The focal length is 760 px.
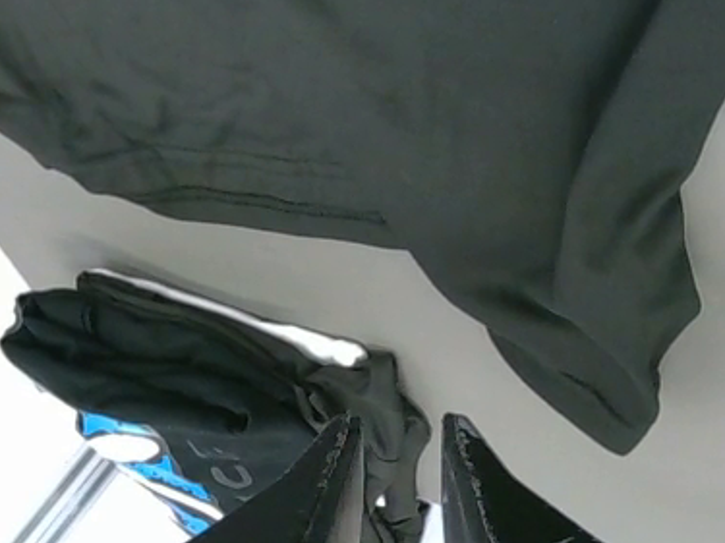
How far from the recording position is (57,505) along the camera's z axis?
617 mm

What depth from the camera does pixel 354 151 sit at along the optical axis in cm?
28.1

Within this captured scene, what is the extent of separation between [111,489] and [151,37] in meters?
0.454

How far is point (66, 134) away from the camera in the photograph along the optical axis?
0.362 meters

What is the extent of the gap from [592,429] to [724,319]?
6.9 centimetres

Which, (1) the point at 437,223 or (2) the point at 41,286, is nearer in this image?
(1) the point at 437,223

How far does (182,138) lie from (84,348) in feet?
0.471

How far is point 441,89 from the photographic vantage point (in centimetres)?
25.0

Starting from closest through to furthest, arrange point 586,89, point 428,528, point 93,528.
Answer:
point 586,89
point 428,528
point 93,528

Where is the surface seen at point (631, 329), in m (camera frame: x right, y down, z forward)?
(0.088, 0.019, 0.243)

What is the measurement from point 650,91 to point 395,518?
38.2 centimetres

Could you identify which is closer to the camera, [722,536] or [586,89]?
[586,89]

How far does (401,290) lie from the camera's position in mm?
348

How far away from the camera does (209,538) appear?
0.283 feet

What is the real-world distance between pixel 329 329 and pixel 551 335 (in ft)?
0.499

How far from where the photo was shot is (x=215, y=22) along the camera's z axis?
28.3 centimetres

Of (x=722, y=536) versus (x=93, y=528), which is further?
(x=93, y=528)

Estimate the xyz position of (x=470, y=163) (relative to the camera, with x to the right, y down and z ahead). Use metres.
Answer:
(0.037, -0.036, 0.260)

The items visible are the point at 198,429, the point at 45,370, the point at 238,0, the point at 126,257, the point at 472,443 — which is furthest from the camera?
the point at 126,257

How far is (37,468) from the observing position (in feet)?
2.013

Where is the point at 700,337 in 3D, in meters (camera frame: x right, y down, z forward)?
(0.127, 0.025, 0.277)

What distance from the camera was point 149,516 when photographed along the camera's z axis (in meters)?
0.616

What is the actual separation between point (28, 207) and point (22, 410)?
0.641 ft
